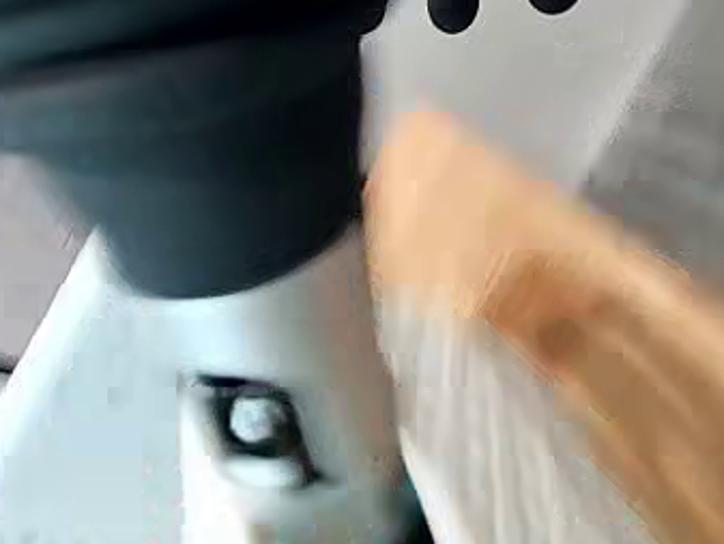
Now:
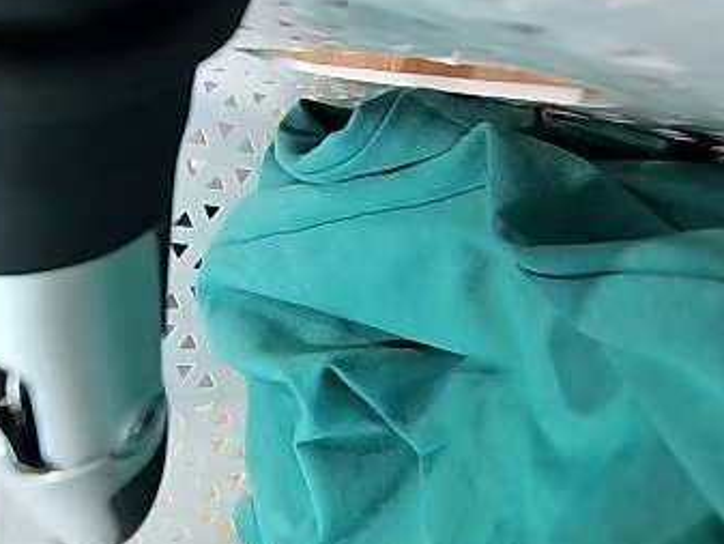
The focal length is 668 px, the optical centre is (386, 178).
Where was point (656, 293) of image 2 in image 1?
out of view
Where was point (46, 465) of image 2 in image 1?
on the gripper
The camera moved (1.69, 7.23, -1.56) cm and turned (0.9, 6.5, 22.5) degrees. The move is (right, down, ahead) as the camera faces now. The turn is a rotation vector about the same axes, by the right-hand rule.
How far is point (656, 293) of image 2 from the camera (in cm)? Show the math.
In image 1: out of view, so can't triangulate
Depth ≈ 10.5 cm
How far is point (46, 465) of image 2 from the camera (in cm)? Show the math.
In image 1: it moves with the camera, so can't triangulate
Depth ≈ 10.9 cm
